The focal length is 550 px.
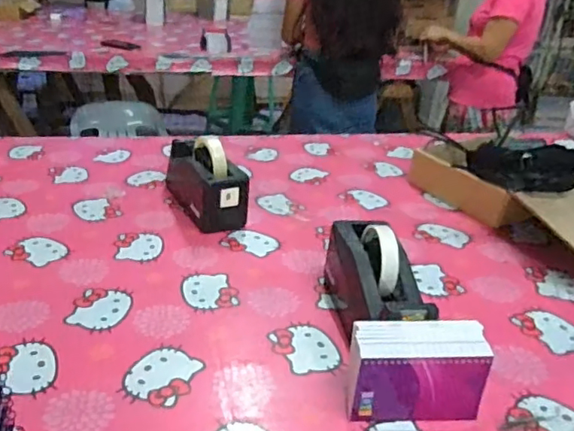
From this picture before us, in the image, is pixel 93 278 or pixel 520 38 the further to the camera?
pixel 520 38

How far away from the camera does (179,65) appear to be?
2.06 metres

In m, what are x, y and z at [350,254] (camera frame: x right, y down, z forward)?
(0.076, 0.048, 0.695)

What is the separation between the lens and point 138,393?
0.56 m

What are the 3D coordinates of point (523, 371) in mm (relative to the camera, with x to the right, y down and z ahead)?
(264, 176, 668)

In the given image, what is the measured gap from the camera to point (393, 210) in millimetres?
996

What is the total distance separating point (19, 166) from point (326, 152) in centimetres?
65.4

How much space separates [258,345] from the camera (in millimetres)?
644

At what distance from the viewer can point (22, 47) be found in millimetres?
2003

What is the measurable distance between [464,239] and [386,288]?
33.2 cm

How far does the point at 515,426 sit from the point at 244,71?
5.751 ft

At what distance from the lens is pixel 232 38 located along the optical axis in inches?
94.55

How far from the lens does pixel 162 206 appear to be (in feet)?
3.02

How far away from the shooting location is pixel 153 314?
670mm

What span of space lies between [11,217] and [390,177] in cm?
71.4

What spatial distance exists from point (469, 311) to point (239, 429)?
37.2 cm

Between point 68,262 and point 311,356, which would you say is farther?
point 68,262

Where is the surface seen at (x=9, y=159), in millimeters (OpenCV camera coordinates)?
(-564, -113, 1045)

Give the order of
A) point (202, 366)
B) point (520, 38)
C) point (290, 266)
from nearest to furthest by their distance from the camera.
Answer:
point (202, 366)
point (290, 266)
point (520, 38)

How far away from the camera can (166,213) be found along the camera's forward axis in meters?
0.90

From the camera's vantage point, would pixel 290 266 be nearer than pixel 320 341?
No

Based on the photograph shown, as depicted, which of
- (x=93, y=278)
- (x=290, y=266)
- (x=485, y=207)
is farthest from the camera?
(x=485, y=207)

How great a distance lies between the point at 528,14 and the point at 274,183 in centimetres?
137.0
